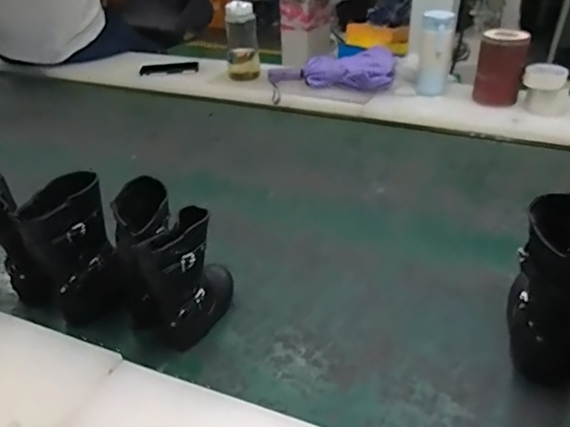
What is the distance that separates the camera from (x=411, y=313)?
69.3 centimetres

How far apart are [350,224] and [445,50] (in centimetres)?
60.5

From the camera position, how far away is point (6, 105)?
54.58 inches

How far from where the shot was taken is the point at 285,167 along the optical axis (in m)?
1.068

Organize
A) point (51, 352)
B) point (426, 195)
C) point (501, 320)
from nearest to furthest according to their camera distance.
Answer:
point (51, 352) → point (501, 320) → point (426, 195)

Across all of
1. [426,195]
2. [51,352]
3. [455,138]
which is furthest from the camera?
[455,138]

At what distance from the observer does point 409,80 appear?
4.380 ft

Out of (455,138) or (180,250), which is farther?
(455,138)

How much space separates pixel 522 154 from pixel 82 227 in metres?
0.884

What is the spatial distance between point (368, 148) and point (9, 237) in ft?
2.431

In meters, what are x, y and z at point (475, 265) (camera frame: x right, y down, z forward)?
(0.282, 0.077, 0.780)

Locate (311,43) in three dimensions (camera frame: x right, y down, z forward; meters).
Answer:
(0.089, -0.563, 1.788)

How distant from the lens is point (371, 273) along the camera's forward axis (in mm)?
773

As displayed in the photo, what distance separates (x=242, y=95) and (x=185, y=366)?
89.2 cm

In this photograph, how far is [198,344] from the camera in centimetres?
67.2

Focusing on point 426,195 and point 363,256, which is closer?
point 363,256

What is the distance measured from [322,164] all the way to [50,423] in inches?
27.72

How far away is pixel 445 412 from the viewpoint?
557 mm

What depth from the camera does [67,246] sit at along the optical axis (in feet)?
2.092

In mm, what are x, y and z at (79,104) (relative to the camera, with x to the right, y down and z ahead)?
(-514, -272, 1359)

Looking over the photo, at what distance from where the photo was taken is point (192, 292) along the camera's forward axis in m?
0.638

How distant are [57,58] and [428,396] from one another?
5.040 feet

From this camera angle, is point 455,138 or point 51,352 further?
point 455,138
